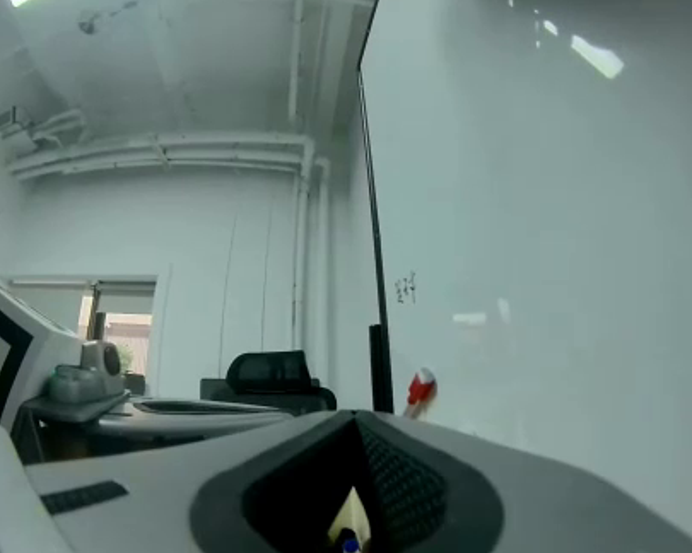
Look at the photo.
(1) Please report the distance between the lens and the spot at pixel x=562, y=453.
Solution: 7.7 cm
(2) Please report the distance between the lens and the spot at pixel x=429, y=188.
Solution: 21.1 cm
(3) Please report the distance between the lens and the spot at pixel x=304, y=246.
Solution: 200.1 cm
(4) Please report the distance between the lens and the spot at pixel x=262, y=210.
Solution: 205.7 cm
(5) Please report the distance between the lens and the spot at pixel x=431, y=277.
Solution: 20.3 cm
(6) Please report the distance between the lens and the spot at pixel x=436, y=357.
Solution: 18.9 cm
